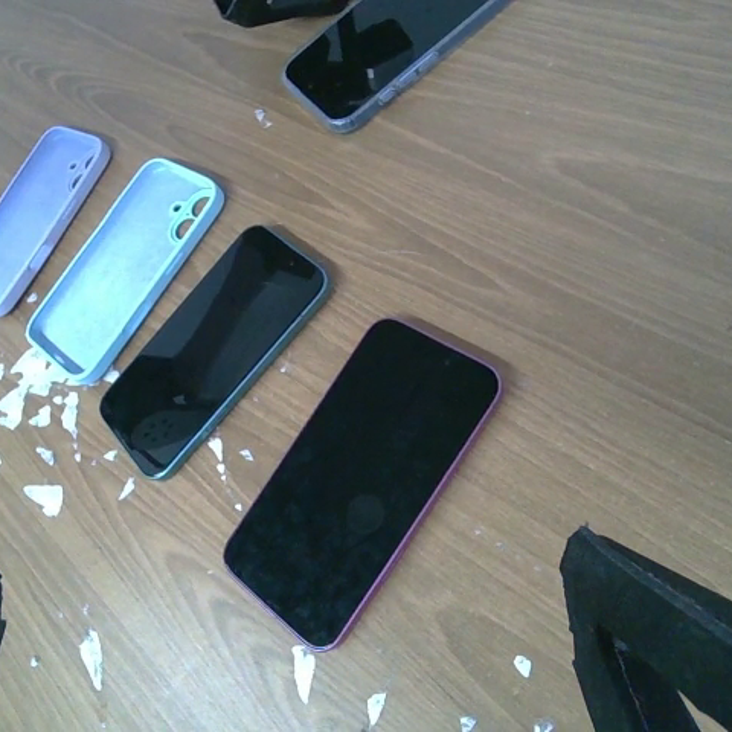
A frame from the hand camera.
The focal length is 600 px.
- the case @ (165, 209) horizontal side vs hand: left
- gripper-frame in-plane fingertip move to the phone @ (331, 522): right by 0.9 in; down by 4.3 in
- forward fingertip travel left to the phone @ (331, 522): 5.5 in
